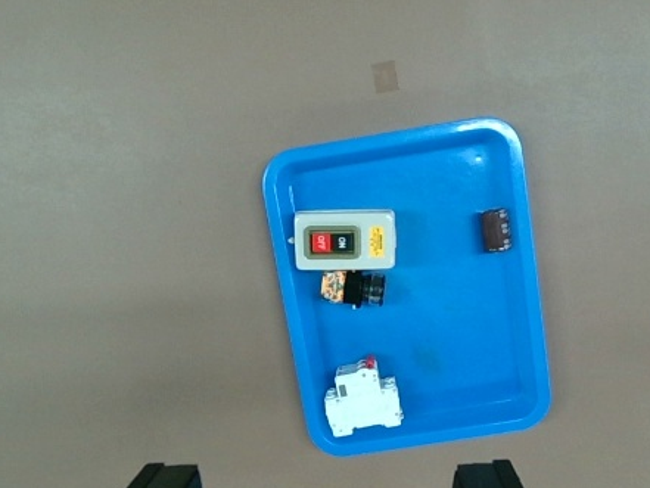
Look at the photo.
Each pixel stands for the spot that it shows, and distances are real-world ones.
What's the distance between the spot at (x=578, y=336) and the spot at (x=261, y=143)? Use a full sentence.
distance from the spot at (x=578, y=336) to the spot at (x=261, y=143) is roughly 40.0 cm
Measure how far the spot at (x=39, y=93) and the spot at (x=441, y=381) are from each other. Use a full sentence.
The vector from the spot at (x=39, y=93) to the spot at (x=441, y=381) has a length of 52.7 cm.
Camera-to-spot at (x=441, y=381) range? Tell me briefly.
The spot at (x=441, y=381) is at a depth of 62.0 cm.
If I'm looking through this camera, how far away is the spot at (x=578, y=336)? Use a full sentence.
The spot at (x=578, y=336) appears at a camera distance of 60.2 cm.
